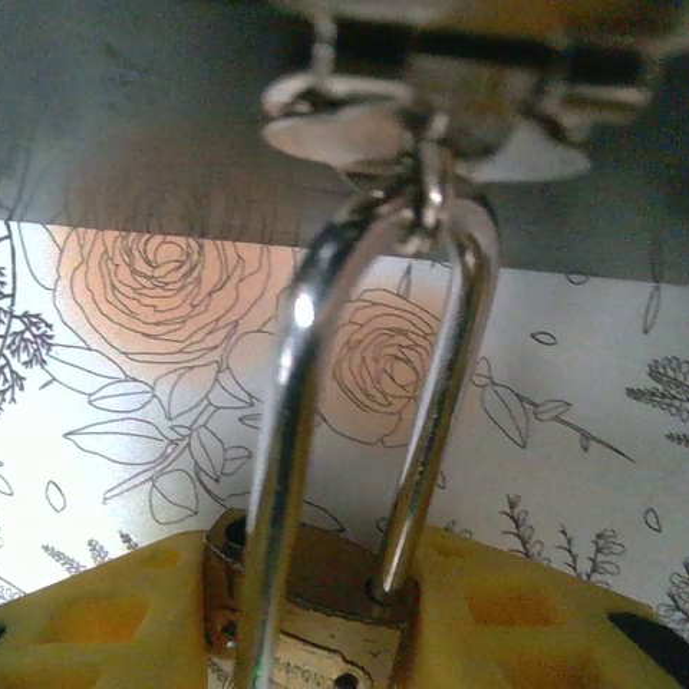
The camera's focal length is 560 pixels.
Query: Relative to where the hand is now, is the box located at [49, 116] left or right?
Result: left
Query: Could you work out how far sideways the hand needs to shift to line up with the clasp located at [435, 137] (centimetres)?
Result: 1.2 cm right, roughly.
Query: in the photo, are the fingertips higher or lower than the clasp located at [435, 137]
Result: The fingertips are lower in the photo.
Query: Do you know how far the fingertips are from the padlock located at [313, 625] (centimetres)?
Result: Something like 2.2 cm.
